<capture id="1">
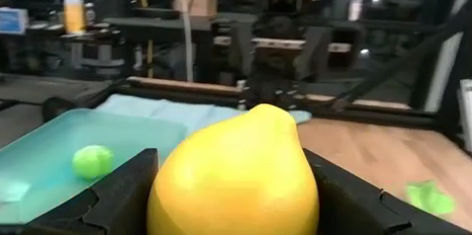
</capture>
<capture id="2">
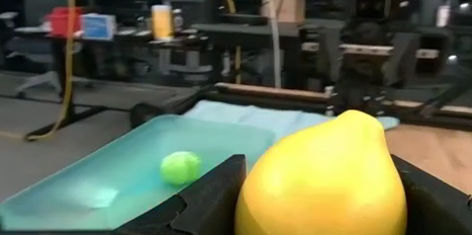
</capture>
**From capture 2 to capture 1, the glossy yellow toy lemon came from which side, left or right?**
right

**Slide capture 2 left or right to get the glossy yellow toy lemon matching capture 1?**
left

